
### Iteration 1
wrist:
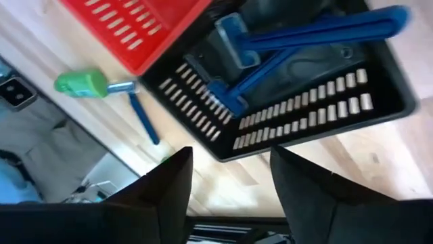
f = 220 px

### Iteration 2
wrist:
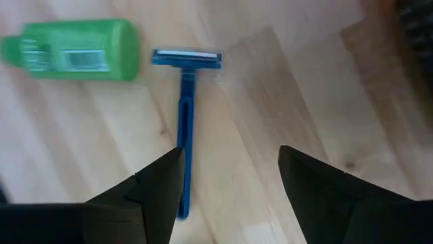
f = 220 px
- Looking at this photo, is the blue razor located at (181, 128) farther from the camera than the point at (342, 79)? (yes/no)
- Yes.
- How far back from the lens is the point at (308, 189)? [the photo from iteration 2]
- Maybe 0.09 m.
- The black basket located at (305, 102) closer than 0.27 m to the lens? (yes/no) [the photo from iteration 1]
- Yes.
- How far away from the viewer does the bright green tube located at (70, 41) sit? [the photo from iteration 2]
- I'd say 0.13 m.
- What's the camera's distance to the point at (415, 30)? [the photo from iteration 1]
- 0.13 m, roughly.
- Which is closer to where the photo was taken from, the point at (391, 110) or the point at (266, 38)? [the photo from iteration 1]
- The point at (391, 110), it seems.
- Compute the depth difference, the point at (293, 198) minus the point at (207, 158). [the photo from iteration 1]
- Something like -0.23 m.
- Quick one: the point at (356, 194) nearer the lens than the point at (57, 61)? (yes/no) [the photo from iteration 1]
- Yes.
